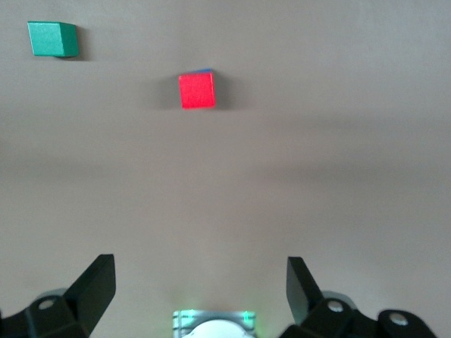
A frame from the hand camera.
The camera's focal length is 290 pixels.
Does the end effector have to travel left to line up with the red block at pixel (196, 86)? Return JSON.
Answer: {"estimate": true}
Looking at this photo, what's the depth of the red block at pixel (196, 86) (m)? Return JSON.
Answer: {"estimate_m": 0.430}
